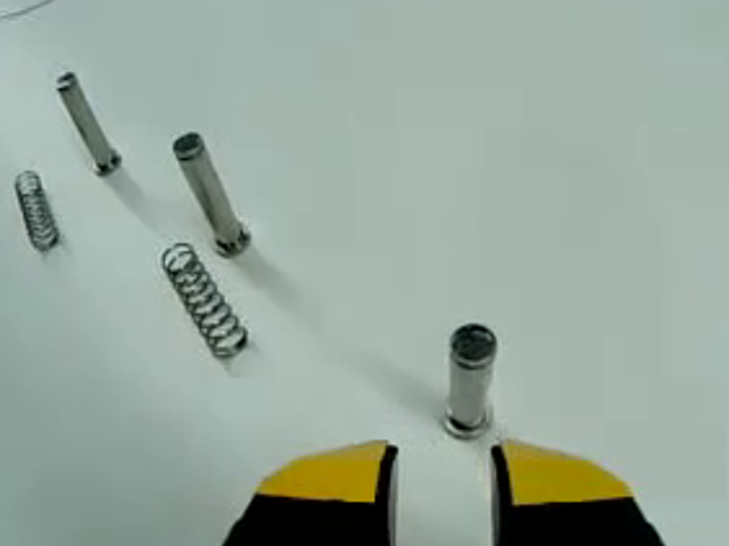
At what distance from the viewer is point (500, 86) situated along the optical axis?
0.271m

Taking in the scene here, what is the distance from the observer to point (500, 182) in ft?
0.764

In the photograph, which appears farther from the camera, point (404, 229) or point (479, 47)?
point (479, 47)

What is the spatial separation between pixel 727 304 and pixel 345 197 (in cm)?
16.9

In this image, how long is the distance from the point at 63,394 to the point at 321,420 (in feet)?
0.359

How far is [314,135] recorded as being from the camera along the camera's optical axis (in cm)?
26.3

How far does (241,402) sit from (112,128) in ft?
0.626

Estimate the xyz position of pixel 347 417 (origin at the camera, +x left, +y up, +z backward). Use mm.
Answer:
(7, -50, -182)

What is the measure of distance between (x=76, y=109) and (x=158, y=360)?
0.129 meters

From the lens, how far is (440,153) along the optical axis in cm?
24.7

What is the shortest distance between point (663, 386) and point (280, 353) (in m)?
0.139

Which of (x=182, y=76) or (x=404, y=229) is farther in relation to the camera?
(x=182, y=76)

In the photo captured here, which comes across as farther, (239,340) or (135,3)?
(135,3)

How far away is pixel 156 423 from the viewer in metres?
0.188

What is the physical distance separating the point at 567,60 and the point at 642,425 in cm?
21.2

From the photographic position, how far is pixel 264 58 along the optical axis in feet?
1.010

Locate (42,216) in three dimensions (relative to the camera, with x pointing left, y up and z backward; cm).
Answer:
(16.2, 2.2, -23.9)

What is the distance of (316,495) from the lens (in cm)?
8.5

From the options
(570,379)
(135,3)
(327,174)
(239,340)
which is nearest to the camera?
(570,379)

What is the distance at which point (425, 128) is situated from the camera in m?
0.258

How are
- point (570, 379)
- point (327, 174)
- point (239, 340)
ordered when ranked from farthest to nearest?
1. point (327, 174)
2. point (239, 340)
3. point (570, 379)

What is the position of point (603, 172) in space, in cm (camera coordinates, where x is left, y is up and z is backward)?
(-10.9, 4.5, -23.0)

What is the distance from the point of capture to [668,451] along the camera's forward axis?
0.518ft
